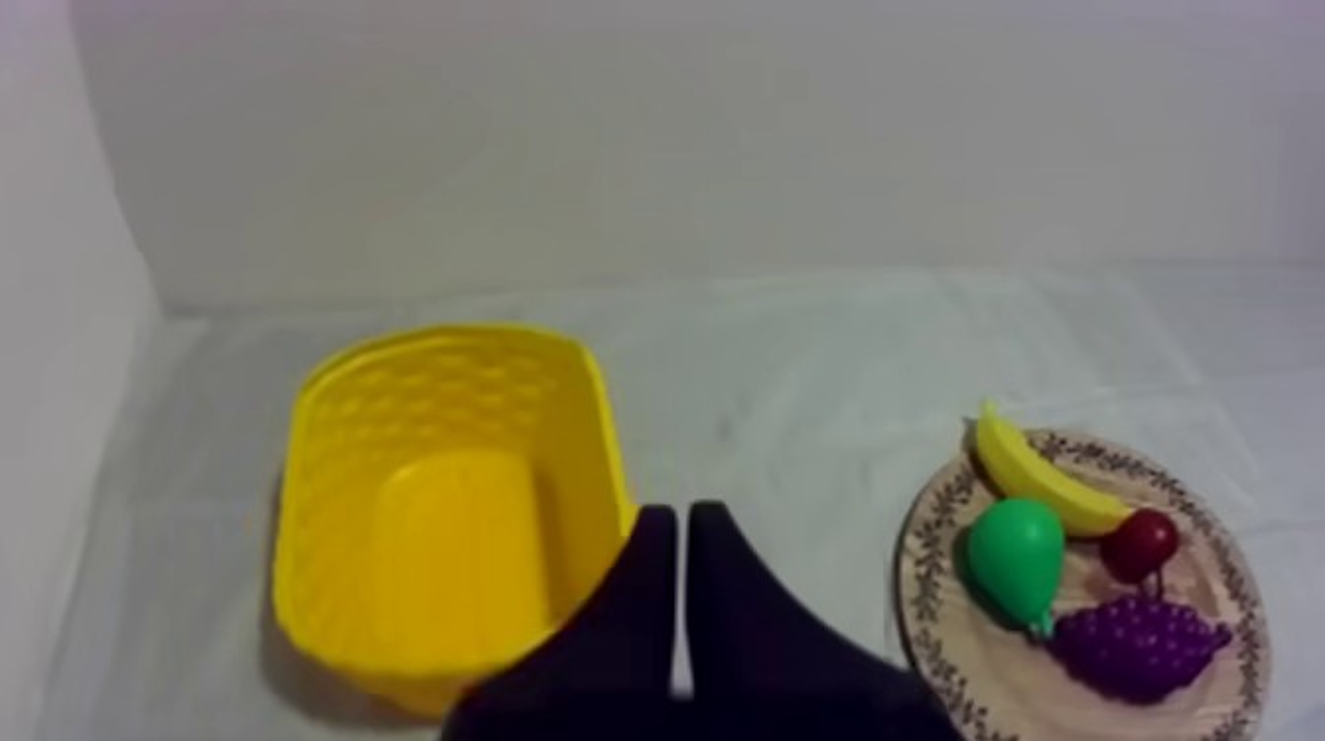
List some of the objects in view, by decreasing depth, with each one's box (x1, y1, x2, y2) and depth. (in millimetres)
yellow plastic basket: [272, 327, 637, 717]; 525 mm
yellow toy banana: [976, 400, 1132, 538]; 522 mm
red toy cherry: [1100, 508, 1179, 583]; 470 mm
green toy pear: [964, 499, 1065, 639]; 457 mm
purple toy grapes: [1049, 595, 1232, 704]; 401 mm

